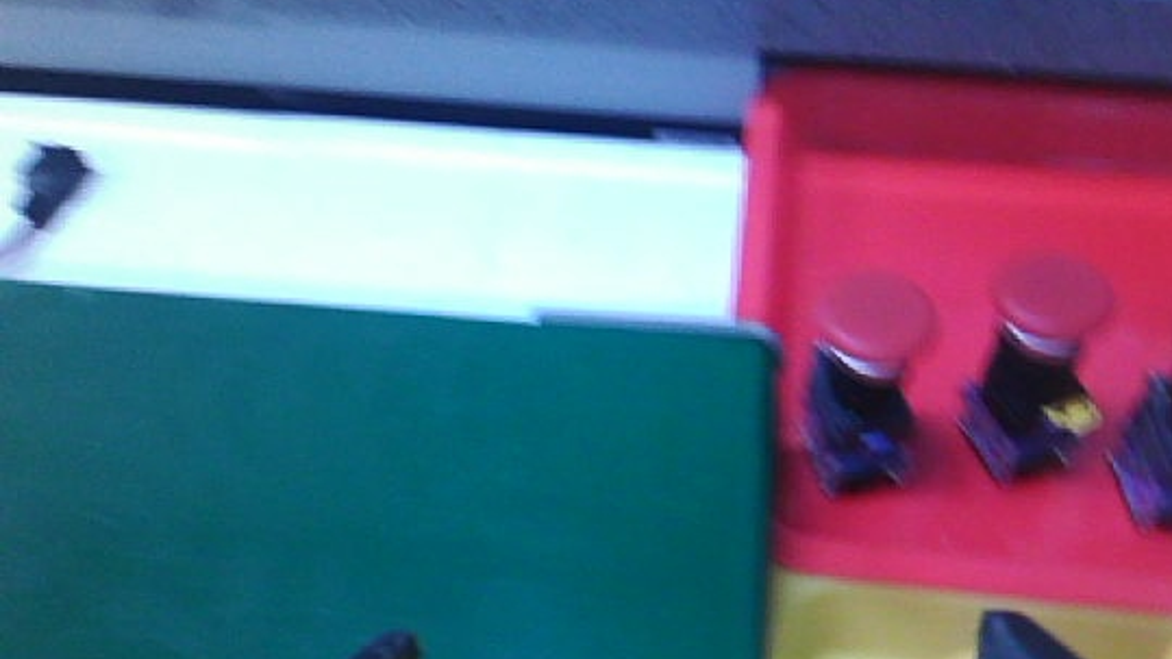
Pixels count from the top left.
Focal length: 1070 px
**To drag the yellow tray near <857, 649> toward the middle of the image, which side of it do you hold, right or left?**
left

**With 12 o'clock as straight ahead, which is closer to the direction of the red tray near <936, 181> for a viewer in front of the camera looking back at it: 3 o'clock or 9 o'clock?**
9 o'clock

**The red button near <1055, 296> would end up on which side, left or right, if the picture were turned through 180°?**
left

